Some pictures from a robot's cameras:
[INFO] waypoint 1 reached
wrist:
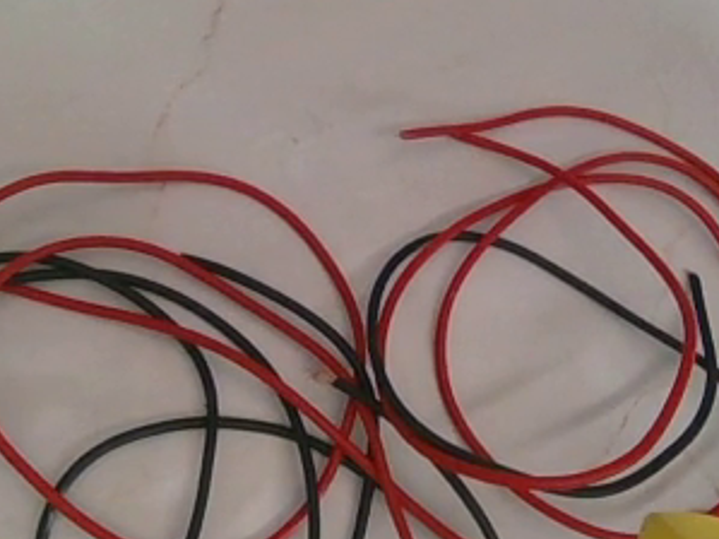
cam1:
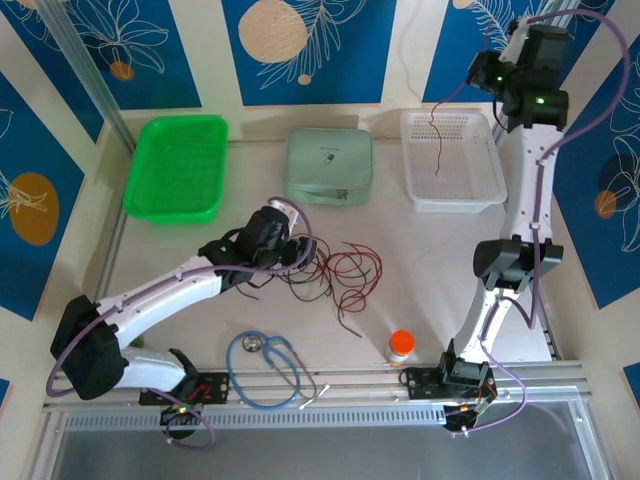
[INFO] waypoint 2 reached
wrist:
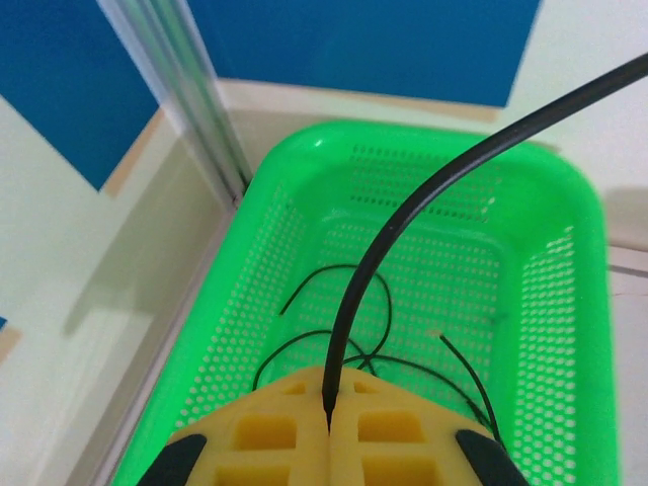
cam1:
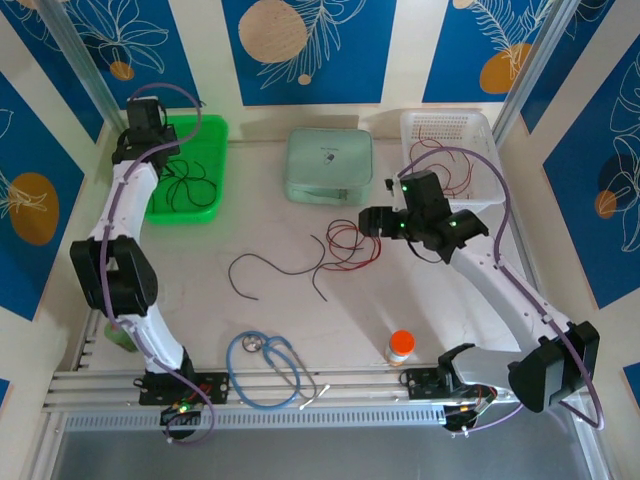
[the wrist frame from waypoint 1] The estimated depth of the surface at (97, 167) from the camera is 27 centimetres.
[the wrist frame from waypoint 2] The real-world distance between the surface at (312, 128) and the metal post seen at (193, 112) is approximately 11 centimetres.
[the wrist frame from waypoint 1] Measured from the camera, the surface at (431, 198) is 30 centimetres away.
